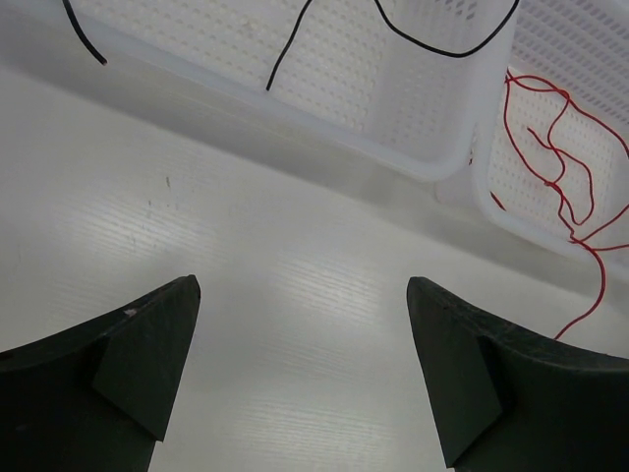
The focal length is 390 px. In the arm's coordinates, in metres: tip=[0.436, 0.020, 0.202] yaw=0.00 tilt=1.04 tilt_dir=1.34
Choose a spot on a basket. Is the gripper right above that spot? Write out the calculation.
Basket: pixel (387, 98)
Going straight down, the gripper lands at: (230, 284)
Error right in the picture: about 0.143 m
Error up in the picture: about 0.176 m
Picture right, in the arm's axes = (cos(yaw), sin(yaw)) = (cos(0.00), sin(0.00)) = (1.000, 0.000)
Picture up, in the arm's axes = (-sin(yaw), cos(yaw)) = (0.000, 1.000)
Move = error right * picture right + error up * picture up = 0.143 * (1.000, 0.000) + 0.176 * (0.000, 1.000) = (0.143, 0.176) m
New position = tip + move = (0.436, 0.020) + (0.143, 0.176) = (0.579, 0.196) m
Length of the move = sqrt(0.143^2 + 0.176^2) = 0.227 m
Lined up (within 0.02 m)? 0.227 >= 0.02, so no
